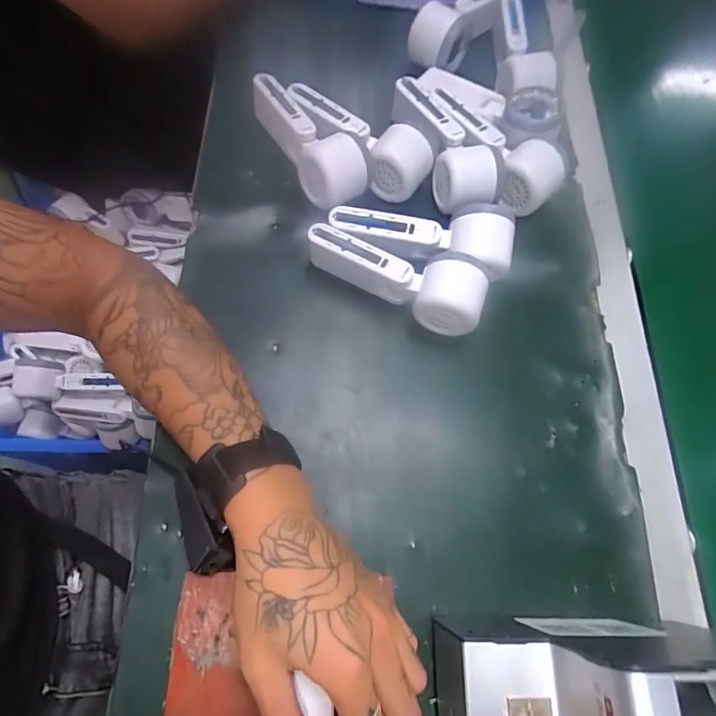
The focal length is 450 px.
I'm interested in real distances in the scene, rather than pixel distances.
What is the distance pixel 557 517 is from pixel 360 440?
0.575ft

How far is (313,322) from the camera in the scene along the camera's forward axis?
0.42 m

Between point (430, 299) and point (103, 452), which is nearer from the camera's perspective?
point (430, 299)

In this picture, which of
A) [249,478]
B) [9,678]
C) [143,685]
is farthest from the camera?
[9,678]

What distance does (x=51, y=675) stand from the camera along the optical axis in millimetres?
361

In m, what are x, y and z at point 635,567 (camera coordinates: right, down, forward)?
(0.222, 0.168, 0.352)

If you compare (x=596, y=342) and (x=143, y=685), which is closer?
(x=143, y=685)

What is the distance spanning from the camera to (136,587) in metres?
0.32

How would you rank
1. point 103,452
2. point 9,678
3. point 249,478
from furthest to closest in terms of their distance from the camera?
point 103,452 > point 9,678 > point 249,478

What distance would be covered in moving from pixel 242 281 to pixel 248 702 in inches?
13.31

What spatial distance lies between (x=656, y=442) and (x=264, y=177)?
1.494 ft

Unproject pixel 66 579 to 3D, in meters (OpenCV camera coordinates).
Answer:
(-0.275, 0.209, 0.402)

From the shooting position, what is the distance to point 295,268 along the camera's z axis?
0.43m

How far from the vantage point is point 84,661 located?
14.87 inches

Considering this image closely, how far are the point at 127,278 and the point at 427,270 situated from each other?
0.790 feet

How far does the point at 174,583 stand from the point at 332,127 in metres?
0.41

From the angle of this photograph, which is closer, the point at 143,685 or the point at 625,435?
the point at 143,685

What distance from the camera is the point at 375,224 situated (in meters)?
0.41

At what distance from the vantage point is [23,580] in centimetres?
38.1

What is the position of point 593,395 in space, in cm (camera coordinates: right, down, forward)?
(21.0, 3.4, 40.3)

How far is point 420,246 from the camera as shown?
0.41 m

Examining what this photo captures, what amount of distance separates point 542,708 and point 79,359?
0.67 meters

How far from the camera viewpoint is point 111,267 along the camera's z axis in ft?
1.08
